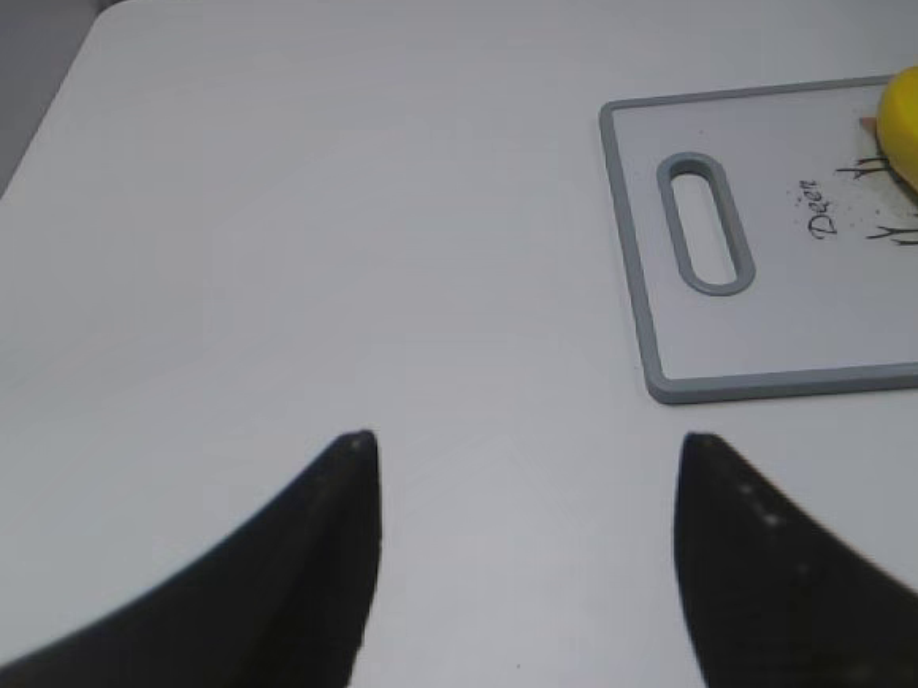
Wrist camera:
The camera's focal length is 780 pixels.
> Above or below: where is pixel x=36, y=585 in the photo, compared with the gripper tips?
below
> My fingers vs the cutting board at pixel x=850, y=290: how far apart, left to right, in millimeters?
171 mm right
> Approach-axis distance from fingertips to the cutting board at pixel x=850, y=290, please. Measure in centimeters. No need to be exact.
about 28 cm
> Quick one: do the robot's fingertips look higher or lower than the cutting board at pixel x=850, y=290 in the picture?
lower
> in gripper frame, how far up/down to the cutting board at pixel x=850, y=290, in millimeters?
72 mm down
